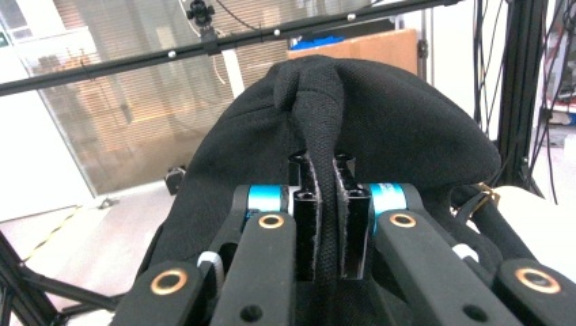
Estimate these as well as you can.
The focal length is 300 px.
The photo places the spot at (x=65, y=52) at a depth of 7.2 ft.
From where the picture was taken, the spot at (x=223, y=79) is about 8.0 ft away.
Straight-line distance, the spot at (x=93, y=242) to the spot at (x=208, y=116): 4.2 ft.
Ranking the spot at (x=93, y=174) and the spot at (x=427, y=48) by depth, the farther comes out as the spot at (x=93, y=174).
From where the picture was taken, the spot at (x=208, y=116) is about 8.3 ft away.
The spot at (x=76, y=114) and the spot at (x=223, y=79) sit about 4.1 ft from each other.
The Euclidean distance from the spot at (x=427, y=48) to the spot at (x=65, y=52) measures 8.3 ft.
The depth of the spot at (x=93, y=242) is 6.8 ft.
